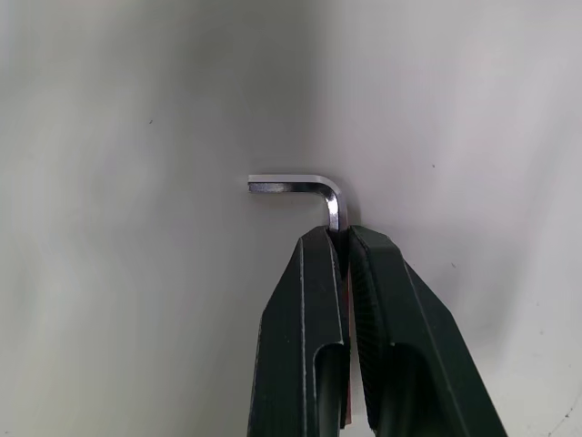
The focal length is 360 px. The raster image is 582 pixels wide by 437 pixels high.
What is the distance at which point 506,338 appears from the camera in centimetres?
10.2

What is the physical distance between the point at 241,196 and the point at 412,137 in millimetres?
51

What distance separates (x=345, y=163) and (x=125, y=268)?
70mm

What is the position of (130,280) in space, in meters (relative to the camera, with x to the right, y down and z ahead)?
(-0.046, 0.018, 0.105)

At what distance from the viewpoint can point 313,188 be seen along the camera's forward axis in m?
0.101

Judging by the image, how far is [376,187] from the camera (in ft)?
0.336

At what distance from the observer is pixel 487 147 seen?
0.101 metres

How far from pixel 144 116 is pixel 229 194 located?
0.110 ft

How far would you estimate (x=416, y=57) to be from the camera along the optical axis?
0.101m

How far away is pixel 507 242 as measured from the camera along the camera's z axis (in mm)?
101

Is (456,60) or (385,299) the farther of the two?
(456,60)

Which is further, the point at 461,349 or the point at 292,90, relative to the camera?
the point at 292,90

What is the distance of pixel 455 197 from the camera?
0.101m

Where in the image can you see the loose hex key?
[305, 190]

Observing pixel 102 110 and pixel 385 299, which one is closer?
pixel 385 299

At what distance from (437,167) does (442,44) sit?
0.114 feet

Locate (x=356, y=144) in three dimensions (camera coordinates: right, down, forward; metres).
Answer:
(0.019, -0.021, 0.102)

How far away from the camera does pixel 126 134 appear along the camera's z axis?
10.4 cm
